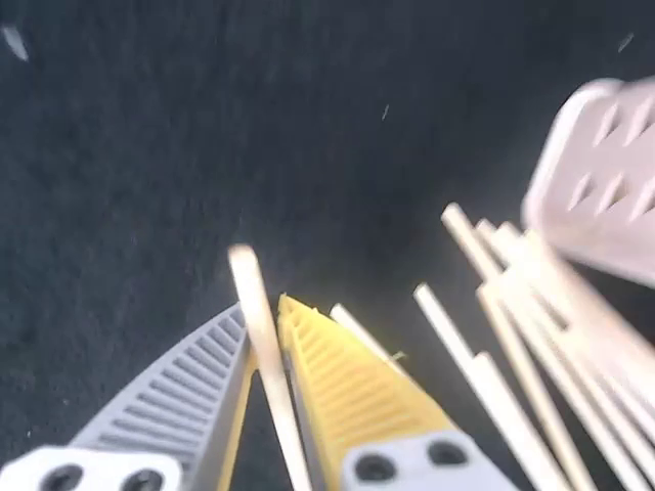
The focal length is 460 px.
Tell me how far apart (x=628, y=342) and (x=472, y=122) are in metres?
0.13

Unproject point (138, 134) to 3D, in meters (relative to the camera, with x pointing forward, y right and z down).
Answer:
(0.183, -0.069, -0.041)

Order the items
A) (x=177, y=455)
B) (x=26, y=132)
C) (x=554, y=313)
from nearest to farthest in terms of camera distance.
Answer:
1. (x=177, y=455)
2. (x=26, y=132)
3. (x=554, y=313)

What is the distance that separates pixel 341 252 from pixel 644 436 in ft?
0.58

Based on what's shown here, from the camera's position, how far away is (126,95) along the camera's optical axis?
18.1cm

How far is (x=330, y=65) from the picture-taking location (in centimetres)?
18.7

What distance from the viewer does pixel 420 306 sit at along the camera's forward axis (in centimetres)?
20.5

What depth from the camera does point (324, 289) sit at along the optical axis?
0.20 meters

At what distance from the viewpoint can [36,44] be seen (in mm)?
175

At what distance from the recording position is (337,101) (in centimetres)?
18.9

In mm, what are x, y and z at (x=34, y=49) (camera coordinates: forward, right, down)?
(176, -106, -72)

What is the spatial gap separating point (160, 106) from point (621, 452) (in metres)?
0.26

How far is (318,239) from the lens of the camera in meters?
0.20

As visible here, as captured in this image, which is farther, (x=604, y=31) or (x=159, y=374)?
(x=604, y=31)

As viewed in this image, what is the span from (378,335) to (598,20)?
0.16m

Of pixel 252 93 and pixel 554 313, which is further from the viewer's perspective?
pixel 554 313

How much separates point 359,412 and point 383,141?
0.418 ft

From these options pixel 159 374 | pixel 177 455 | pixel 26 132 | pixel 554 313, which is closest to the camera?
pixel 177 455

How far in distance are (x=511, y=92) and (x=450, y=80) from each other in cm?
2.7

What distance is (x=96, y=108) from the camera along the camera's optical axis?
18.0cm

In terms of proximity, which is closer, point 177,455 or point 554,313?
point 177,455

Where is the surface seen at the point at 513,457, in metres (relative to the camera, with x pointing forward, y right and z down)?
(0.220, 0.093, 0.103)

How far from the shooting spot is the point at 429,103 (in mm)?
193
